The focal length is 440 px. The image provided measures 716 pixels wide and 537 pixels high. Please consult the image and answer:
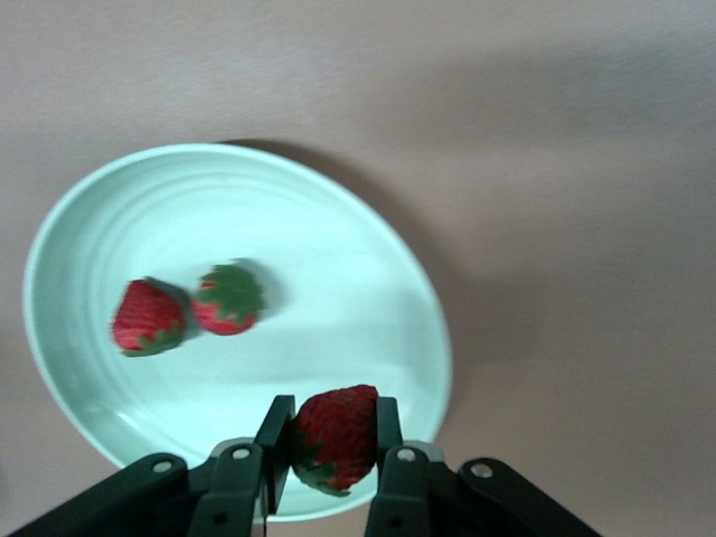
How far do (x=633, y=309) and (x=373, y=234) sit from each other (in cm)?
12.2

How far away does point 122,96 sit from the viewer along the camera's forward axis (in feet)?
0.604

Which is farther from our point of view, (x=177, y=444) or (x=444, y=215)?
(x=177, y=444)

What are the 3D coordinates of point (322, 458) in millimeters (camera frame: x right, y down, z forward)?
(-12, 57, 133)

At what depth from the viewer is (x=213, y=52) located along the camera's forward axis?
0.173 meters

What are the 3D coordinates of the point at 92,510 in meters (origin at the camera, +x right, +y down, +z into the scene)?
(-0.058, 0.051, 0.092)

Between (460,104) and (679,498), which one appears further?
(679,498)

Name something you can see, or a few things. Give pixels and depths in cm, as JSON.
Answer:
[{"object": "red strawberry", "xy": [333, 434], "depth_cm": 13.5}]

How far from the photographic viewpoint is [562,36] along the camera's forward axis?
0.157 m

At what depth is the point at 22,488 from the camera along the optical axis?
0.289m

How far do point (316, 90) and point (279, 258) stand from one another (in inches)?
2.90

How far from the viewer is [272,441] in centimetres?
12.7

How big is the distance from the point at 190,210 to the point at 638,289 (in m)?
0.201

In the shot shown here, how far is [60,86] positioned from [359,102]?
13.0 centimetres

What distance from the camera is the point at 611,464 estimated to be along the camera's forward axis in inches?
8.87

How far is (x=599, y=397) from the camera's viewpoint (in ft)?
0.693

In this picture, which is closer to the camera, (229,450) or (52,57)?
(229,450)

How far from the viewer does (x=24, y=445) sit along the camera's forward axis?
0.898ft
